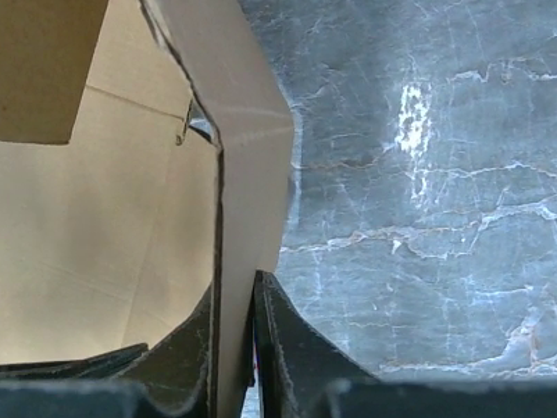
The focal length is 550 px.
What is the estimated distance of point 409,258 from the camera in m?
0.26

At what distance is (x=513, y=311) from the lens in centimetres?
25.5

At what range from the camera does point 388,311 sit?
0.27 meters

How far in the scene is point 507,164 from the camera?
236 mm

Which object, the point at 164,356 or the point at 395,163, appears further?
the point at 395,163

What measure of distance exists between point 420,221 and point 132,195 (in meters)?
0.14

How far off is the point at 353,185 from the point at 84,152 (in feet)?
0.42

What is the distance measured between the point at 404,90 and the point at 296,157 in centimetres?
5.5

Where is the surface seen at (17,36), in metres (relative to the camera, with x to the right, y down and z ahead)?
(-0.078, -0.051, 0.158)

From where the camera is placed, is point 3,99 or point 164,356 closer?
point 164,356

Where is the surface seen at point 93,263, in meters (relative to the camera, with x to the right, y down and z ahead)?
(-0.094, 0.028, 0.272)

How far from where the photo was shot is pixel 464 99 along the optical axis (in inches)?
9.06

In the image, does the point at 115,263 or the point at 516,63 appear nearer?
the point at 516,63

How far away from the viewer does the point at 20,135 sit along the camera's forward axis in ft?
0.57

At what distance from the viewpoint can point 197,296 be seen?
268 mm

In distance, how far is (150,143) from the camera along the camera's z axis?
24.9cm

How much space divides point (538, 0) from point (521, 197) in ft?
0.26
